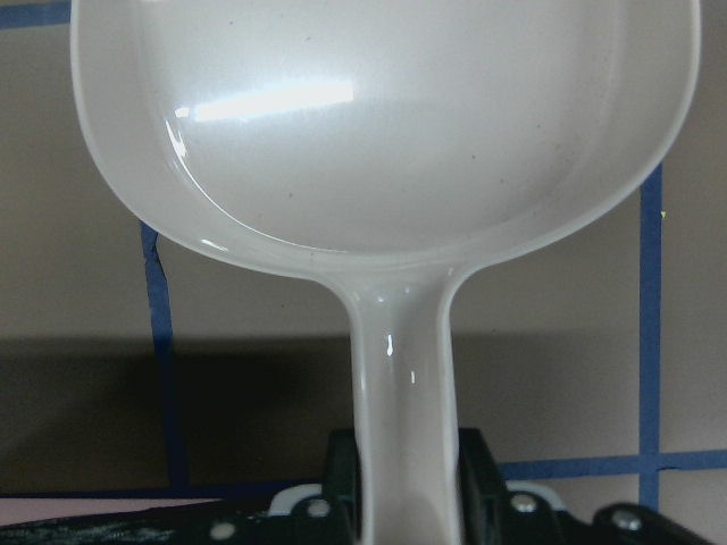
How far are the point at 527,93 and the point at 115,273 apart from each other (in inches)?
8.19

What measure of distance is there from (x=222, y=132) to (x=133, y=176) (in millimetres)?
51

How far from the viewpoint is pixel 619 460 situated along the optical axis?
26.3 cm

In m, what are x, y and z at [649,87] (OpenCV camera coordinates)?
(0.111, -0.072, 0.206)

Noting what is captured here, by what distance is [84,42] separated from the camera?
18.7cm

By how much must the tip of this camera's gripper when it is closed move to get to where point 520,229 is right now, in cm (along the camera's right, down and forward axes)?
(4.9, -7.4, 4.6)

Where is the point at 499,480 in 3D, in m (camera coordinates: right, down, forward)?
(0.032, 0.049, 0.125)

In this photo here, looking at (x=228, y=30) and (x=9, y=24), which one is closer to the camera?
(x=228, y=30)

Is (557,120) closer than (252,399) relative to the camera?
Yes

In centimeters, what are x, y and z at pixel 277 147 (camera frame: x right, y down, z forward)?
(-3.8, -5.4, 22.6)

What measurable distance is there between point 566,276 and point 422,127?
10.0cm

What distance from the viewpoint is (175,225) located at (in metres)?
0.19

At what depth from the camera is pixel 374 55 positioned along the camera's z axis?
22.0cm

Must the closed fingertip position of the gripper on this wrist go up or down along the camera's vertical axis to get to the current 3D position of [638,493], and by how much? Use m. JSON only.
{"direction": "down", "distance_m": 0.054}

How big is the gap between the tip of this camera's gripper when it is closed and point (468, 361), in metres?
0.11

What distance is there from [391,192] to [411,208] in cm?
1.1

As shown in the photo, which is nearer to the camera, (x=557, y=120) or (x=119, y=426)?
(x=557, y=120)

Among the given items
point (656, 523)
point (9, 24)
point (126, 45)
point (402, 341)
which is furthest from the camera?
point (9, 24)

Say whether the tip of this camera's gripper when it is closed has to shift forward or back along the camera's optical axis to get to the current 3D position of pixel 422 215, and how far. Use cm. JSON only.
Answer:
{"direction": "forward", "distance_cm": 6.4}

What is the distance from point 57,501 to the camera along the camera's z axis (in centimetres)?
27.1

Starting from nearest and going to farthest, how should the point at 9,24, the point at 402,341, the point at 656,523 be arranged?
the point at 656,523
the point at 402,341
the point at 9,24

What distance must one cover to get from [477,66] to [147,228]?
170 mm

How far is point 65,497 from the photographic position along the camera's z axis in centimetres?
27.4

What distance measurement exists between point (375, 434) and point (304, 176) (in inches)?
4.72

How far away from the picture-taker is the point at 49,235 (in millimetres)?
258

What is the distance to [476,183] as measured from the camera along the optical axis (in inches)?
8.82

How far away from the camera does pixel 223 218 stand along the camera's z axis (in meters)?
0.22
